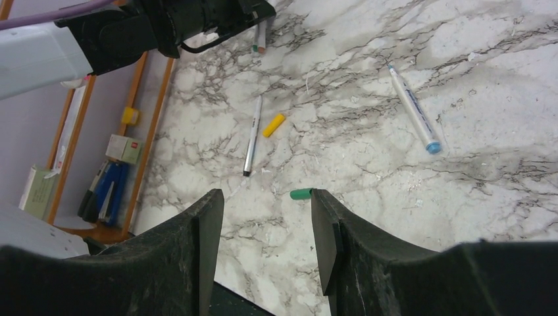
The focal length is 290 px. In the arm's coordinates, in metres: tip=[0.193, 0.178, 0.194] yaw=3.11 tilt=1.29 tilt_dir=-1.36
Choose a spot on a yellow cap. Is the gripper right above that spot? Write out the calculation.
Yellow cap: at (279, 118)
Going straight down, the gripper lands at: (391, 223)
Gap right in the picture ≈ -0.133 m
Gap up in the picture ≈ 0.156 m
Picture right, in the arm's axes = (cos(yaw), sin(yaw)) = (cos(3.11), sin(3.11)) = (-1.000, 0.032)
Picture up, in the arm's axes = (-sin(yaw), cos(yaw)) = (-0.032, -1.000)
Move = gap right · picture right + gap up · picture up = -0.133 · (-1.000, 0.032) + 0.156 · (-0.032, -1.000) = (0.128, -0.160) m
Goal = tip + move = (0.193, 0.178) + (0.128, -0.160) = (0.321, 0.018) m
Distance to move = √(0.128² + (-0.160)²) = 0.205 m
Lined up (within 0.02 m)? 0.205 ≥ 0.02, so no
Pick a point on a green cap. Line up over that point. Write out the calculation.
Green cap: at (299, 194)
Going straight down, the gripper lands at: (391, 223)
Gap right in the picture ≈ -0.107 m
Gap up in the picture ≈ 0.044 m
Picture right, in the arm's axes = (cos(yaw), sin(yaw)) = (cos(3.11), sin(3.11)) = (-1.000, 0.032)
Picture up, in the arm's axes = (-sin(yaw), cos(yaw)) = (-0.032, -1.000)
Move = gap right · picture right + gap up · picture up = -0.107 · (-1.000, 0.032) + 0.044 · (-0.032, -1.000) = (0.106, -0.047) m
Goal = tip + move = (0.193, 0.178) + (0.106, -0.047) = (0.299, 0.131) m
Distance to move = √(0.106² + (-0.047)²) = 0.116 m
Lined up to begin with (within 0.02 m)? 0.116 ≥ 0.02, so no
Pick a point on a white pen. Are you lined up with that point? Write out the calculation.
White pen: at (425, 131)
Going straight down, the gripper lands at: (391, 223)
Gap right in the picture ≈ 0.047 m
Gap up in the picture ≈ 0.084 m
Picture right, in the arm's axes = (cos(yaw), sin(yaw)) = (cos(3.11), sin(3.11)) = (-1.000, 0.032)
Picture up, in the arm's axes = (-sin(yaw), cos(yaw)) = (-0.032, -1.000)
Move = gap right · picture right + gap up · picture up = 0.047 · (-1.000, 0.032) + 0.084 · (-0.032, -1.000) = (-0.050, -0.082) m
Goal = tip + move = (0.193, 0.178) + (-0.050, -0.082) = (0.143, 0.096) m
Distance to move = √((-0.050)² + (-0.082)²) = 0.096 m
Lined up (within 0.02 m)? 0.096 ≥ 0.02, so no
